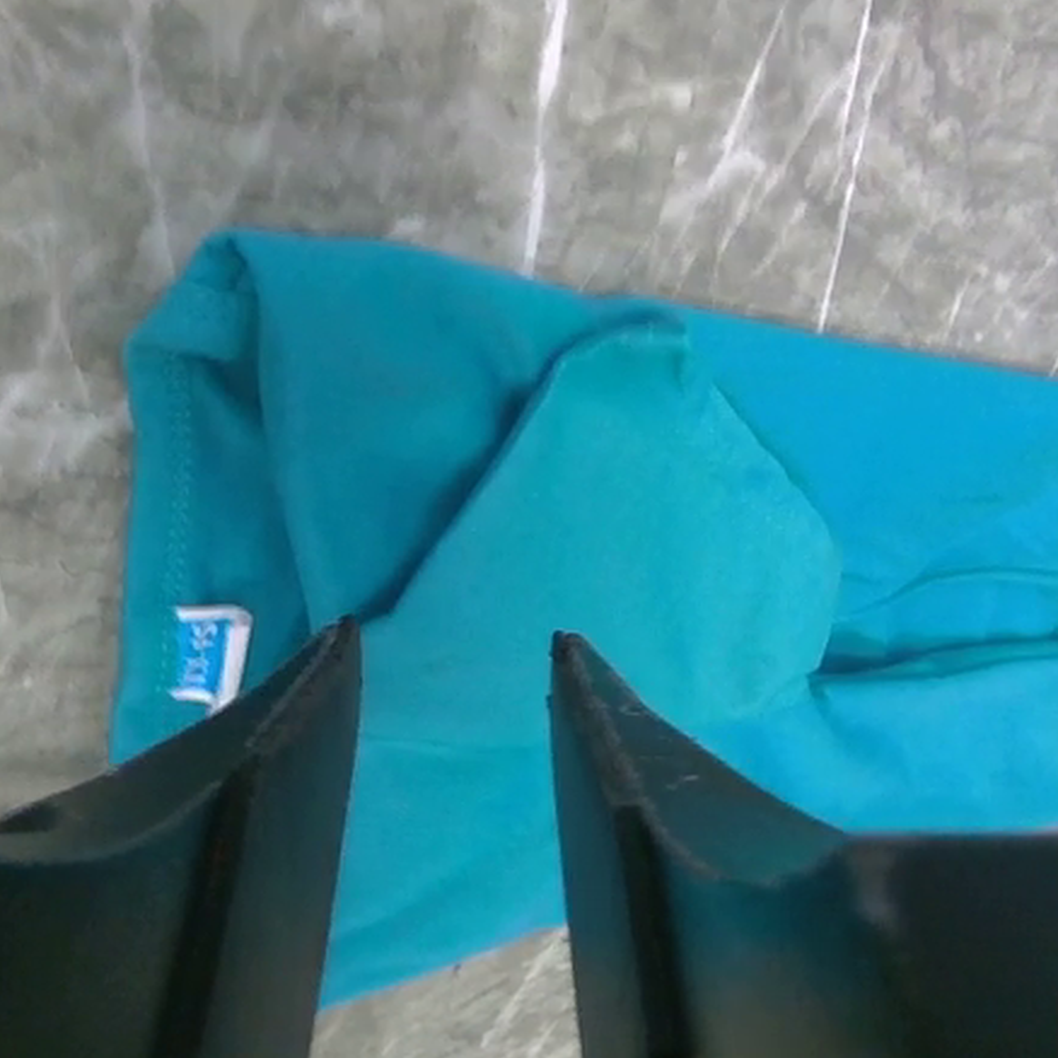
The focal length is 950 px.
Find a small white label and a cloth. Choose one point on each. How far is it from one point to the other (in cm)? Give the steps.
Small white label: pixel (213, 634), depth ≈ 21.9 cm
Cloth: pixel (921, 585), depth ≈ 36.1 cm
Difference in the image plane ≈ 22.9 cm
Depth difference = 36.1 − 21.9 = 14.2 cm
Straight-line distance = √(difference in the image plane² + depth difference²) = √(22.9² + 14.2²) = 26.9 cm
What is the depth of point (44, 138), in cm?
17.2
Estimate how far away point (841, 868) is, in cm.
3.4
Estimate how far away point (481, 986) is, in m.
0.332
